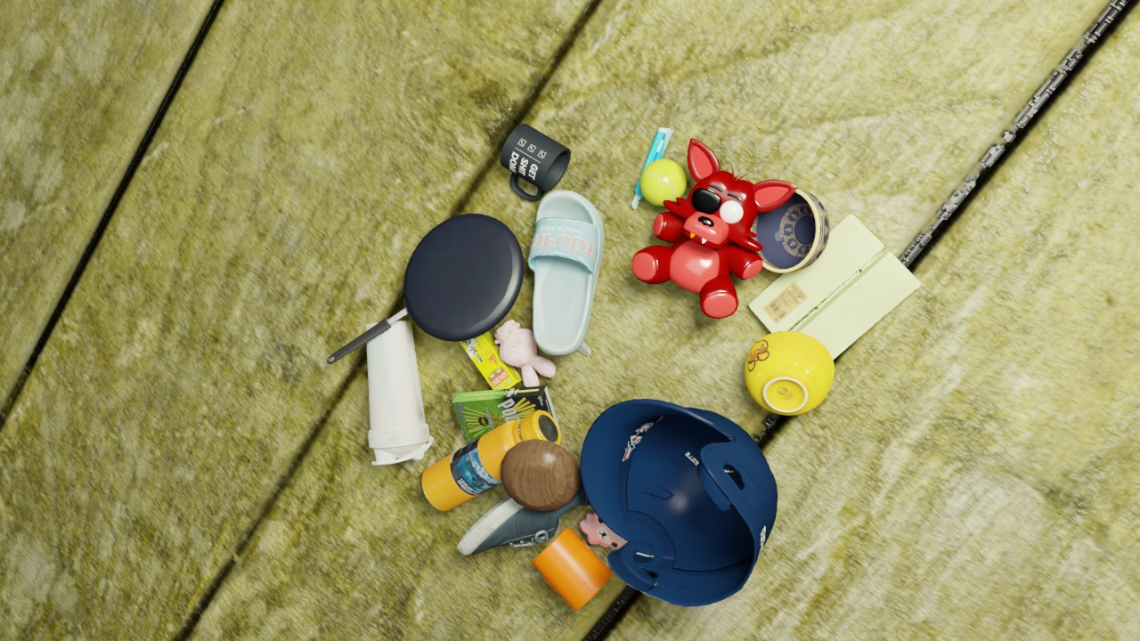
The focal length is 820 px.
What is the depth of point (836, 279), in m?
1.069
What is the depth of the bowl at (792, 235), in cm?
108.5
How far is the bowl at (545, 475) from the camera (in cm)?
115.2
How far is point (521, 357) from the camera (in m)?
1.212
